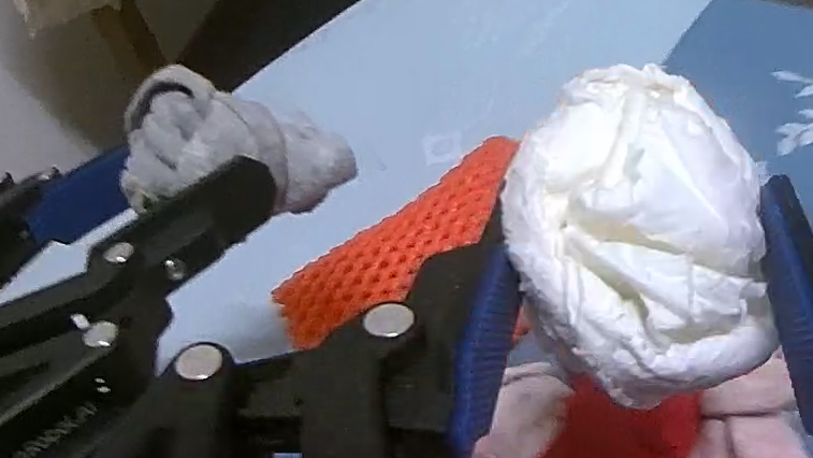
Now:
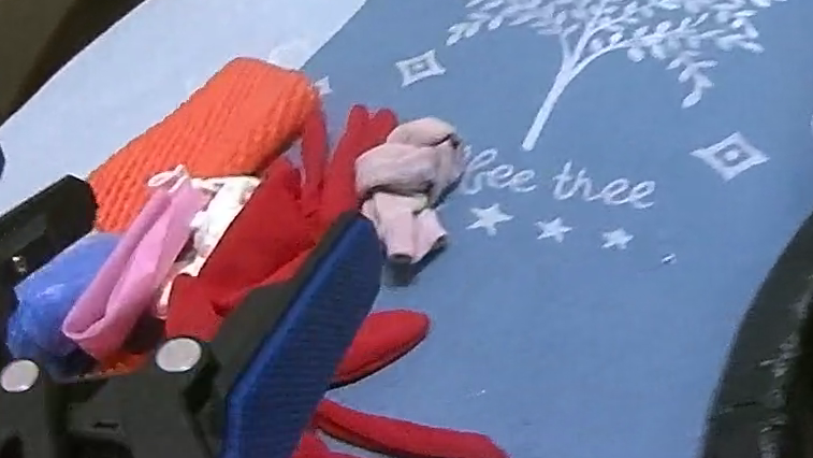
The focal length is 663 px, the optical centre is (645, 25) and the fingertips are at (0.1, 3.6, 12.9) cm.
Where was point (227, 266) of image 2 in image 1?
out of view
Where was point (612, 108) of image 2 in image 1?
out of view
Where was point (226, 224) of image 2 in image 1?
[529, 456]
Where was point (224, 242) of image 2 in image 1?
out of view
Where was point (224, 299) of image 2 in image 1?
out of view
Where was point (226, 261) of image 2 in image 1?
out of view
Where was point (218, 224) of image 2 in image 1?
[518, 454]
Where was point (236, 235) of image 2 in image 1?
out of view
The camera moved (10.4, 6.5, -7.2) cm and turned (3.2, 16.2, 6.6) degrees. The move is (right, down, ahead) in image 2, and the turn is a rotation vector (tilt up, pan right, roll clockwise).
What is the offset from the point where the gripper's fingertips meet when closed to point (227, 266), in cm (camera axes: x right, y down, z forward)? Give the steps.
Match in image 1: out of view, so can't triangulate
Depth: about 20.4 cm
Right of the camera: about -16.0 cm
Down from the camera: about 9.2 cm
Offset = (right, down, depth) - fingertips = (-16.0, 9.2, 20.4) - (0.1, 3.6, 12.9) = (-16.1, 5.6, 7.5) cm
Between the fingers? no
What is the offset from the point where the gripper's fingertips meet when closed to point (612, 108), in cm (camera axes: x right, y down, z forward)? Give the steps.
Match in image 1: out of view, so can't triangulate
Depth: about 32.8 cm
Right of the camera = (x - centre x) * depth / focal length = (612 - 645) * 32.8 / 663 = -1.6 cm
Down from the camera = (y - centre y) * depth / focal length = (108 - 25) * 32.8 / 663 = 4.1 cm
Offset = (right, down, depth) - fingertips = (-1.6, 4.1, 32.8) - (0.1, 3.6, 12.9) = (-1.7, 0.5, 19.9) cm
Between the fingers? no
